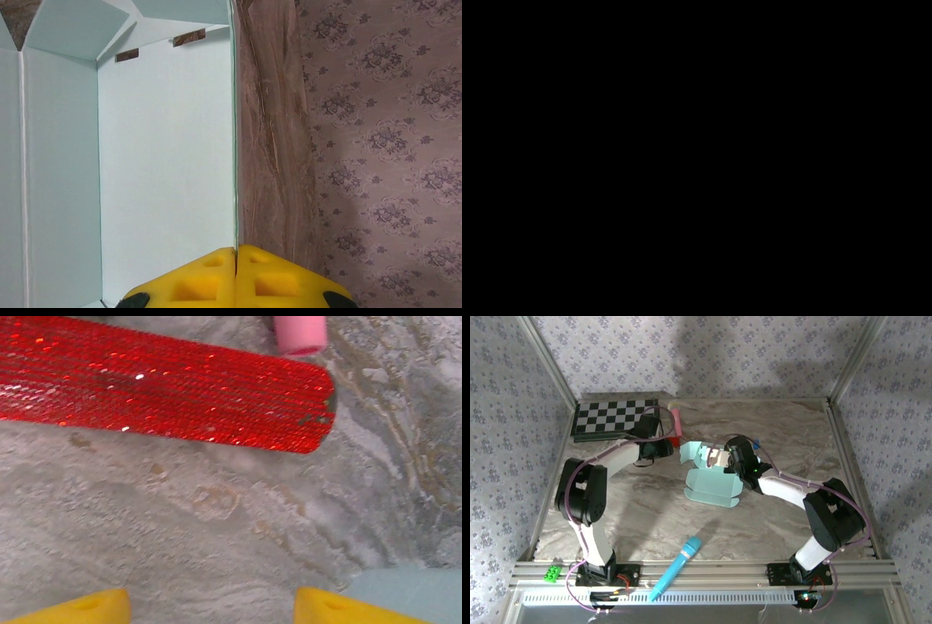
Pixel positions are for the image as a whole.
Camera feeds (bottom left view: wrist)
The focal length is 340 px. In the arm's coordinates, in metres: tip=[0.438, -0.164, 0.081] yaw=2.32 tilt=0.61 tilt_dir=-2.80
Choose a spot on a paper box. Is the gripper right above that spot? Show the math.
Paper box: at (424, 595)
Spot straight below the gripper: (173, 574)
Error right in the picture ≈ 0.139 m
Error up in the picture ≈ -0.018 m
Picture right, in the arm's axes = (cos(yaw), sin(yaw)) = (cos(2.32), sin(2.32)) = (-0.681, 0.732)
Picture up, in the arm's axes = (-sin(yaw), cos(yaw)) = (-0.732, -0.681)
Move = error right * picture right + error up * picture up = 0.139 * (-0.681, 0.732) + (-0.018) * (-0.732, -0.681) = (-0.081, 0.114) m
Target = tip + move = (0.438, -0.164) + (-0.081, 0.114) = (0.357, -0.050) m
Distance to move = sqrt((-0.081)^2 + 0.114^2) = 0.140 m
Lined up (within 0.02 m)? 0.140 >= 0.02, so no
